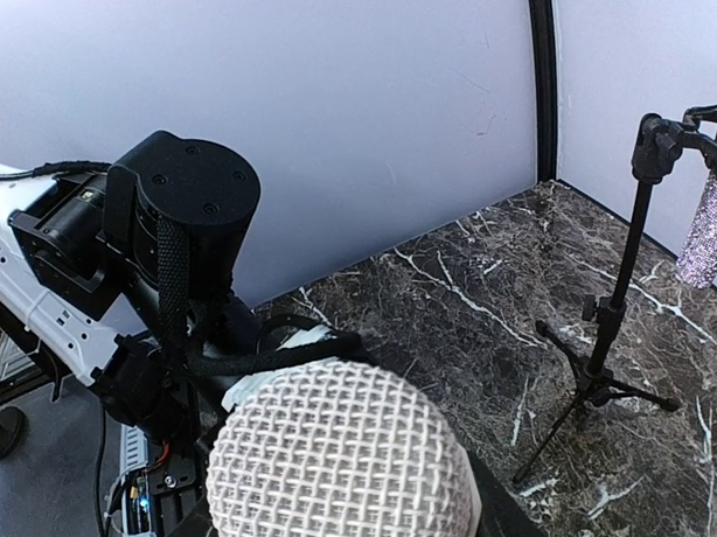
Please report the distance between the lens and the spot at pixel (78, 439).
18.2 inches.
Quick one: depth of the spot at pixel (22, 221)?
7.1 inches.
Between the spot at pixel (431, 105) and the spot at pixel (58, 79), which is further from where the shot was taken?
The spot at pixel (431, 105).
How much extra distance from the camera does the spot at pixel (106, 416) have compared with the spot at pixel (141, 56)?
3.4 inches.
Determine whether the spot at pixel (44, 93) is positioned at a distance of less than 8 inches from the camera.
No.
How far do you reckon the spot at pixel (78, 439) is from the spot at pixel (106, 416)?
2.5 inches.
